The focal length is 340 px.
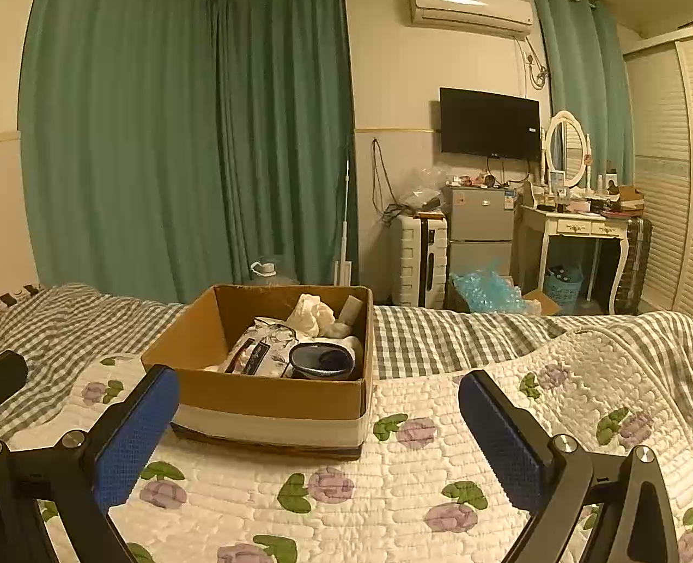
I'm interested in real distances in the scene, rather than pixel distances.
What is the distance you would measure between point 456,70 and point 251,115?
4.635 ft

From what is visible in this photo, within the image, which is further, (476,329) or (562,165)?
(562,165)

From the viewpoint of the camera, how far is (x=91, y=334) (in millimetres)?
488

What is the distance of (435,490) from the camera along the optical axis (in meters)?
0.272

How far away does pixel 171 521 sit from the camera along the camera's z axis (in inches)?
8.43

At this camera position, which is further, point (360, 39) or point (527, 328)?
point (360, 39)

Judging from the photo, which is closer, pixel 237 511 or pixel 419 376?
pixel 237 511

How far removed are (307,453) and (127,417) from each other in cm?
27.2

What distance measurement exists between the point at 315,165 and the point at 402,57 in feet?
3.144

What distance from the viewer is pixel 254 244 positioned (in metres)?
2.292

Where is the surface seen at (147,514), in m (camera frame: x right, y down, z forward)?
(-0.176, 0.218, 0.212)

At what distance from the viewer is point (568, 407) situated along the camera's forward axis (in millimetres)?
311

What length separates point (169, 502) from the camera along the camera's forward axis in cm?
23.6

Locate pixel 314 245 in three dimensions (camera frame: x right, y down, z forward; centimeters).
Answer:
(-21.8, -24.8, 229.0)

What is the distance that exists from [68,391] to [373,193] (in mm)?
2012

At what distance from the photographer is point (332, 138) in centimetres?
207.9

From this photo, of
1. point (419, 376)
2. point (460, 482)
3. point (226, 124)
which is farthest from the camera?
point (226, 124)

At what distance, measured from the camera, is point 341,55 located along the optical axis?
1.865 m

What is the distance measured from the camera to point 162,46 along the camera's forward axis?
121.8 cm

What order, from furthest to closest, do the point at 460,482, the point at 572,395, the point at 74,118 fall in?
the point at 74,118, the point at 572,395, the point at 460,482

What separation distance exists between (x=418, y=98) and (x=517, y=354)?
76.55 inches

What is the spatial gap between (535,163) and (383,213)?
114.5cm

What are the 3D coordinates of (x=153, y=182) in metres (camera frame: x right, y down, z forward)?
(-0.906, -0.468, 1.354)
